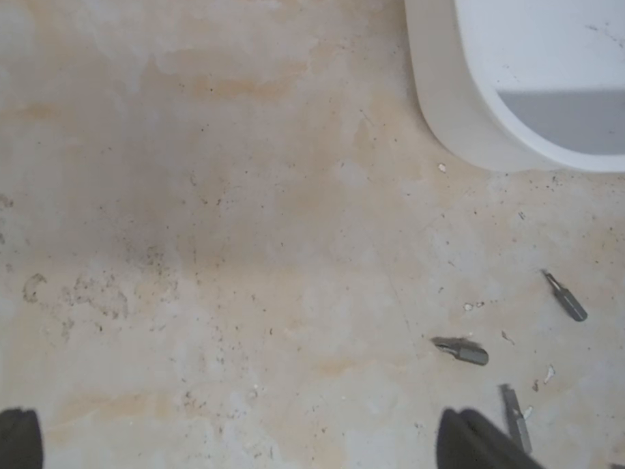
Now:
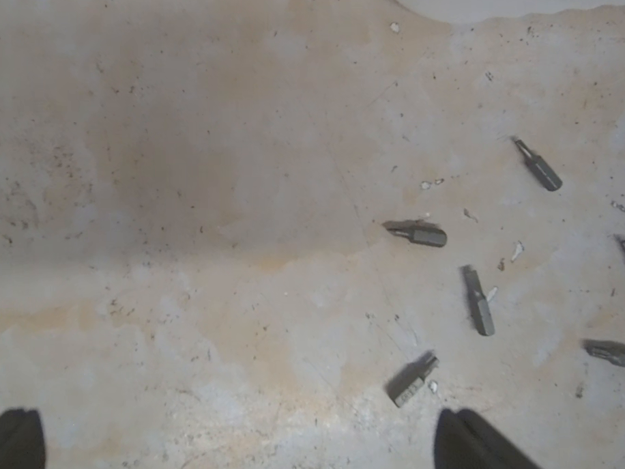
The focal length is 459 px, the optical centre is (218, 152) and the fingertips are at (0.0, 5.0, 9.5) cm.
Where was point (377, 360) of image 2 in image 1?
out of view
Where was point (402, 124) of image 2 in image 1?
[448, 251]
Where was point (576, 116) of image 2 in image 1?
[596, 256]
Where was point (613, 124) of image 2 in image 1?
out of view
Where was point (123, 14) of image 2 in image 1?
[216, 138]
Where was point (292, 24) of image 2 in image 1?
[356, 158]
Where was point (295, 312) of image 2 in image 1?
[351, 416]
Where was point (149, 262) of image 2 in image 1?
[223, 358]
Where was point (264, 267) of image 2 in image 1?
[324, 371]
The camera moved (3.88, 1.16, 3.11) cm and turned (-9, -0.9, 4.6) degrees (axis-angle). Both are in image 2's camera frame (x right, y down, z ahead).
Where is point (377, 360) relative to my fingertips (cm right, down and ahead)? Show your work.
Match in image 1: out of view, so can't triangulate
Depth by eye: about 18.9 cm
Right of the camera: about 6.5 cm
Down from the camera: about 8.0 cm
From the fingertips = (right, down, depth) - fingertips = (6.5, 8.0, 18.9) - (0.0, 5.0, 9.5) = (6.5, 3.0, 9.4) cm
Would the fingertips close on that exact spot? no
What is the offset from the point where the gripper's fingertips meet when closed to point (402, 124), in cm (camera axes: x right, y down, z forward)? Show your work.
Match in image 1: (448, 251)
Lens distortion: small
Without the rotation = (448, 251) rotated by (9, 0.9, -4.6) degrees = (457, 159)
Shift in x = 457 - 402 = 55 px
Pixels from centre = 457 - 218 = 239 px
Depth = (focal length * move right - pixels from centre * move ahead) / shift = (459 * 3.88 - 239 * 3.11) / 55 = (1780.92 - 743.29) / 55 = 1037.63 / 55 = 18.9 cm
Right of the camera = (x - centre x) * depth / focal length = (402 - 218) * 18.9 / 459 = 7.6 cm
Down from the camera = (y - centre y) * depth / focal length = (124 - 152) * 18.9 / 459 = -1.2 cm
From the fingertips = (right, down, depth) - fingertips = (7.6, -1.2, 18.9) - (0.0, 5.0, 9.5) = (7.6, -6.2, 9.4) cm
Would the fingertips close on that exact spot? no
